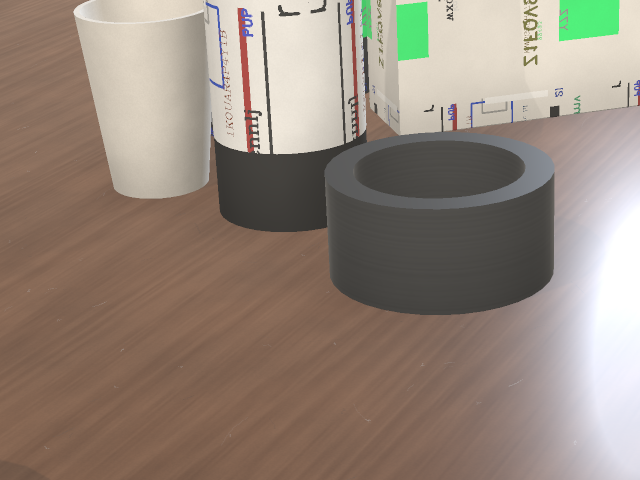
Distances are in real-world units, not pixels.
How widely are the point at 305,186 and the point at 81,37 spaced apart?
14.2cm

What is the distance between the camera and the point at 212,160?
0.861 meters

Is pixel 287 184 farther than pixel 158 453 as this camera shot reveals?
Yes

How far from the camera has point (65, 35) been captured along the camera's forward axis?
1.138 metres

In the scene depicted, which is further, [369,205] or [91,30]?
[91,30]

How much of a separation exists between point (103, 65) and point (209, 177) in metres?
0.091

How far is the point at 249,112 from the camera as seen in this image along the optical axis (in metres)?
0.738

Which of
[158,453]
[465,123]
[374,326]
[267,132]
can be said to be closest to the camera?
[158,453]

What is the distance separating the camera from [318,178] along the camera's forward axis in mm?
749

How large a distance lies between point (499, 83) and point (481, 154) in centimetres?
17.5

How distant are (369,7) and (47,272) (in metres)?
0.281

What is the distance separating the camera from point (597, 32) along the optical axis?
2.919 ft

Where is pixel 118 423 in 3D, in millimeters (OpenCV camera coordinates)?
(-76, 69, 585)

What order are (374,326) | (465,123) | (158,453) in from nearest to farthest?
(158,453) → (374,326) → (465,123)

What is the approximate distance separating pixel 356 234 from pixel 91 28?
19.8 centimetres

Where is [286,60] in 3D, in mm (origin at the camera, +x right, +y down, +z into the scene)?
(-16, -83, 724)

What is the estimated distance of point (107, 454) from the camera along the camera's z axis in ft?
1.850

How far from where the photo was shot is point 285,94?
2.396 ft

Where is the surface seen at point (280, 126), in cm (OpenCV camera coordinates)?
(-1.9, -5.4, 73.6)

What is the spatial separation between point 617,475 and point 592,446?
0.021 meters

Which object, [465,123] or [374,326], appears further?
[465,123]

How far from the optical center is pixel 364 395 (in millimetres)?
596

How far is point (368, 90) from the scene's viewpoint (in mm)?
965
